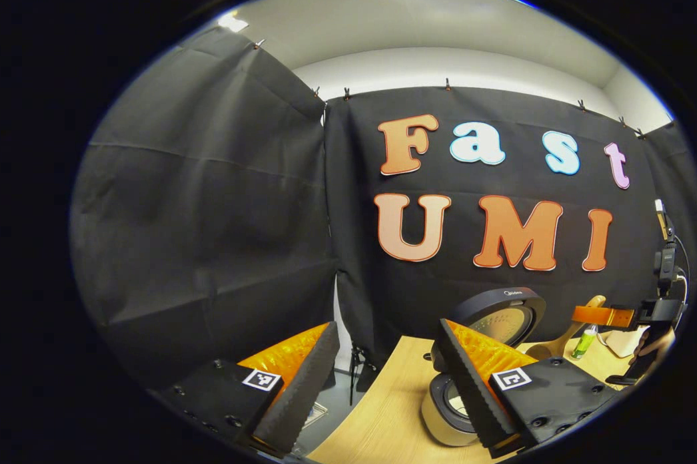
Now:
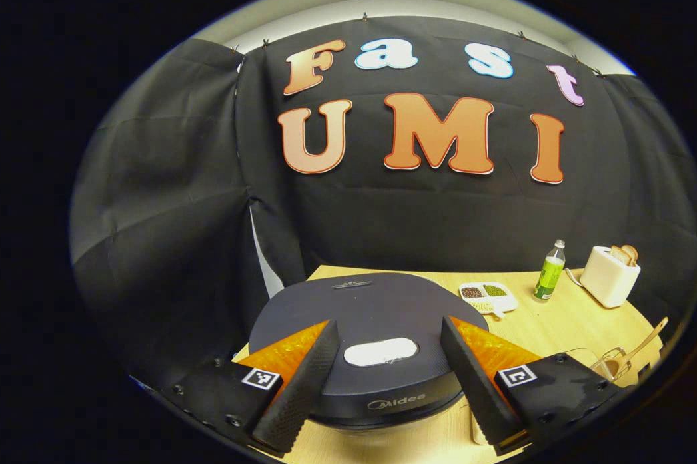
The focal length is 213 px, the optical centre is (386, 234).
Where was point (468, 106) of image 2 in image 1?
[544, 210]
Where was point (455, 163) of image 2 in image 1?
[528, 262]
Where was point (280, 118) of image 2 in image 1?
[377, 199]
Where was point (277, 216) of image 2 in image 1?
[361, 288]
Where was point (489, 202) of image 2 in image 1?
[548, 290]
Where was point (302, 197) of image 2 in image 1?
[390, 276]
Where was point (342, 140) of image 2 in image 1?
[439, 236]
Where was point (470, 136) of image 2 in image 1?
[542, 239]
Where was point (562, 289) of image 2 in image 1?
[592, 349]
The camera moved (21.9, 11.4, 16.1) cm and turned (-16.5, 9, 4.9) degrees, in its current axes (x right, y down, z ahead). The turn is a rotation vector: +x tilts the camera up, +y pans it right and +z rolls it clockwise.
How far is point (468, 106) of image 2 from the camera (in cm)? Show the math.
Match in image 1: (544, 210)
Lens distortion: too large to triangulate
Estimated depth ≈ 52.1 cm
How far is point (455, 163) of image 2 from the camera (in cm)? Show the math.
Match in image 1: (528, 262)
Lens distortion: too large to triangulate
Estimated depth ≈ 60.5 cm
